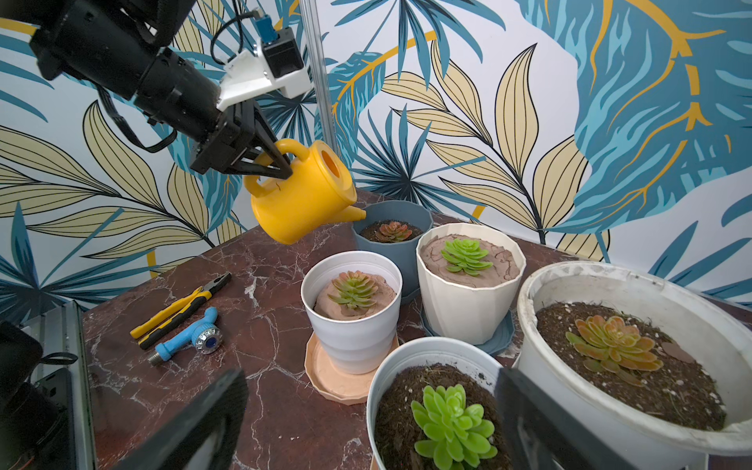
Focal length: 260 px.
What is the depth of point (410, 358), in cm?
26.4
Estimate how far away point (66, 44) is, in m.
0.187
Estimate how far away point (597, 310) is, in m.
0.292
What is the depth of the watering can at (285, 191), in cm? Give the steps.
Physical size ≈ 14.2 cm
Opposite edges: (251, 203), (348, 170)
Size in the image = √((348 - 251)² + (203 - 170)²) = 102 px
Distance = focal length · physical size / size in the image = 260 · 14.2 / 102 = 36.2 cm
